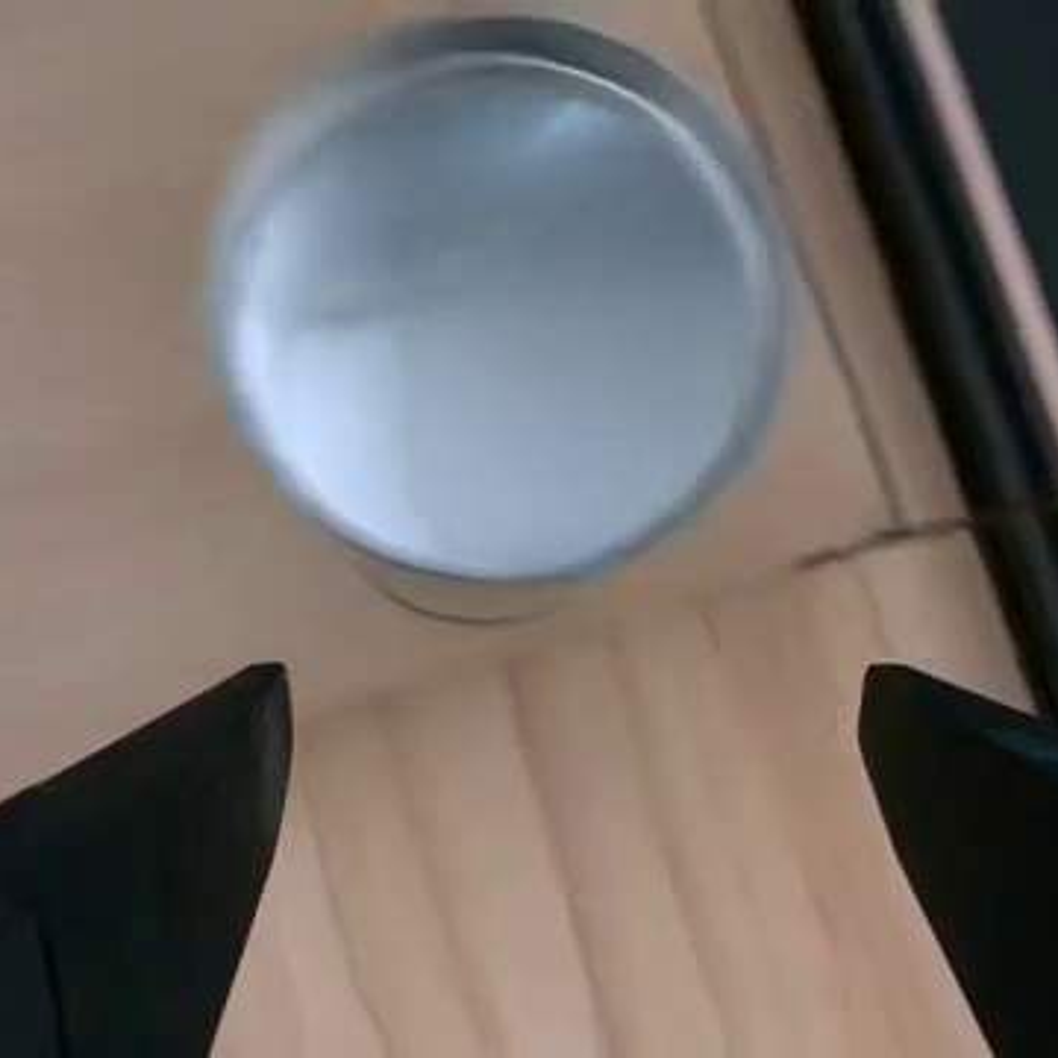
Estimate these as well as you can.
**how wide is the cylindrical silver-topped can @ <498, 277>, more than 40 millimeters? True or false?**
true

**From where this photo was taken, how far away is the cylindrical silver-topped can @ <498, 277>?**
about 0.112 meters

